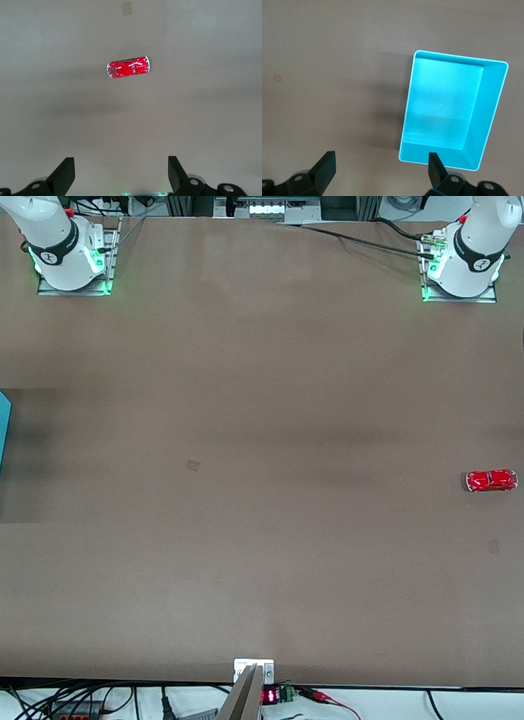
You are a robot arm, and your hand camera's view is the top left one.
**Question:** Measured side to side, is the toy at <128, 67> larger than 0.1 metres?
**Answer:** No

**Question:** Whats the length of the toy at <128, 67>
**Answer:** Around 0.119 metres long.

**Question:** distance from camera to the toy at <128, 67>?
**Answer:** Around 0.423 metres.

